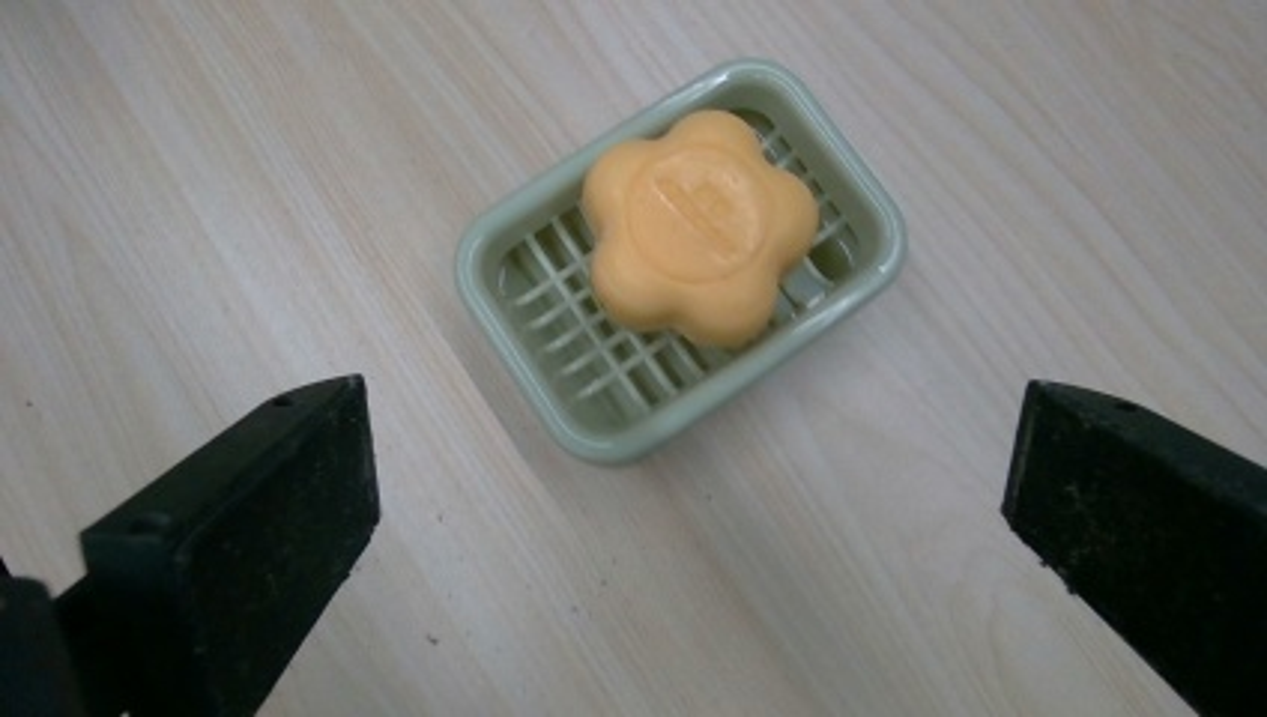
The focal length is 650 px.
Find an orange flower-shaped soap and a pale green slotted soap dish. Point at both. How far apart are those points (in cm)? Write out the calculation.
Orange flower-shaped soap: pixel (694, 225), depth ≈ 17.0 cm
Pale green slotted soap dish: pixel (599, 428), depth ≈ 20.0 cm
Gap in the image plane ≈ 6.2 cm
Depth gap = 20.0 − 17.0 = 3.0 cm
Straight-line distance = √(gap in the image plane² + depth gap²) = √(6.2² + 3.0²) = 6.9 cm
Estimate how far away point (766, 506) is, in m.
0.21
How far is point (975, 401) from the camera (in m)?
0.22
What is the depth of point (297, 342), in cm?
21.8
